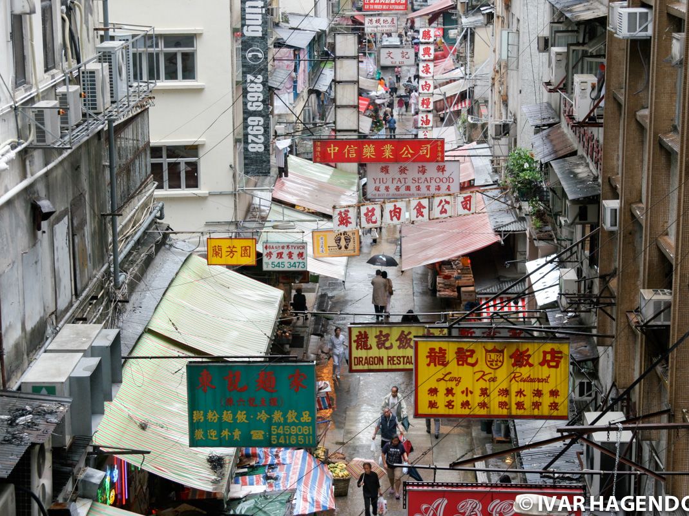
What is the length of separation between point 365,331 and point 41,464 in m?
6.65

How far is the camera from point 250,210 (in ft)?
101

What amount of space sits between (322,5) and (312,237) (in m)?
33.8

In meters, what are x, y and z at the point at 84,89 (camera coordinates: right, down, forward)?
(-3.88, -2.51, 15.42)

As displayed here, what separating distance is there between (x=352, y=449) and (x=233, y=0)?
13.4 m

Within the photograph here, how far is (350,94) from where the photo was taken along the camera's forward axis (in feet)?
122

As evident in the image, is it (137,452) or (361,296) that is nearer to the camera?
(137,452)

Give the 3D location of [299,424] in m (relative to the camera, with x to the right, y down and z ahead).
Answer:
(-0.59, 2.22, 13.69)

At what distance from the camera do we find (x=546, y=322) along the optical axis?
20.9m

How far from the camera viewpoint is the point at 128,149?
64.3 ft

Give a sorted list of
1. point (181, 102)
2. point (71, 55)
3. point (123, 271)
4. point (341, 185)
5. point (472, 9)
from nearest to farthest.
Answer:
point (71, 55)
point (123, 271)
point (181, 102)
point (341, 185)
point (472, 9)

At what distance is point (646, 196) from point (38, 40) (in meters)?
8.67

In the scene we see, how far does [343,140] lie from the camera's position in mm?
27565

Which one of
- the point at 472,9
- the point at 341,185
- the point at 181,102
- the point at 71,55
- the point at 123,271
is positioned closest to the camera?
the point at 71,55

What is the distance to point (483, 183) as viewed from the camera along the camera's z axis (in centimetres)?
3370

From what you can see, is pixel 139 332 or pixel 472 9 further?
pixel 472 9

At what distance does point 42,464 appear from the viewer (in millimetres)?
12698

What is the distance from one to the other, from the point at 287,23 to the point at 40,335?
30.7 metres

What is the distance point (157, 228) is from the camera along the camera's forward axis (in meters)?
23.7

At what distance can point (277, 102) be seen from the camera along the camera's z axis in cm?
3762

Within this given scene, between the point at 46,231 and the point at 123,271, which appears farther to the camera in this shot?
the point at 123,271

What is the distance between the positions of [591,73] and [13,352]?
1313 centimetres

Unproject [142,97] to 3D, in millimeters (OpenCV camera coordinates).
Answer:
(-3754, -2981, 19167)
